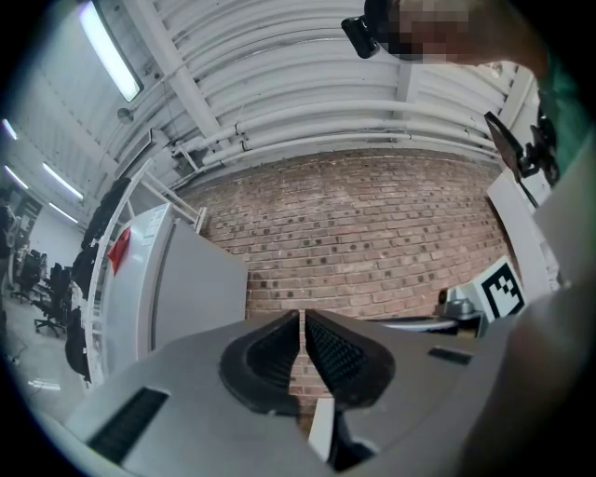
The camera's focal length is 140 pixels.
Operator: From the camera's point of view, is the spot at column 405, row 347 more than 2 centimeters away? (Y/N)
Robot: Y
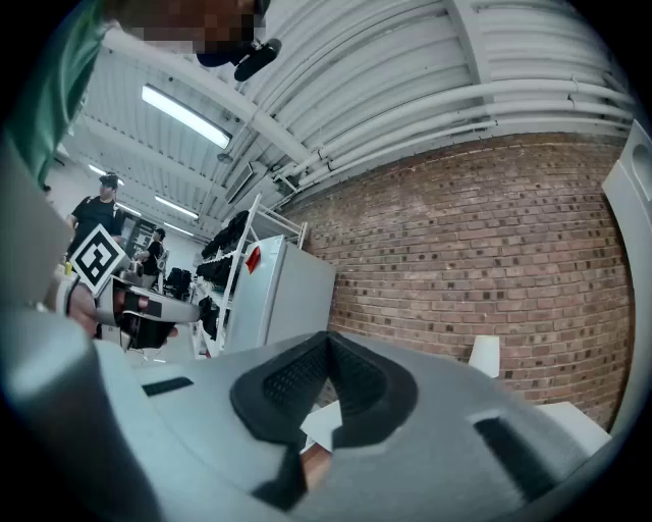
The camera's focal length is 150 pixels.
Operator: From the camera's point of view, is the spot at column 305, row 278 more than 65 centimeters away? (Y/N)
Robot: Y
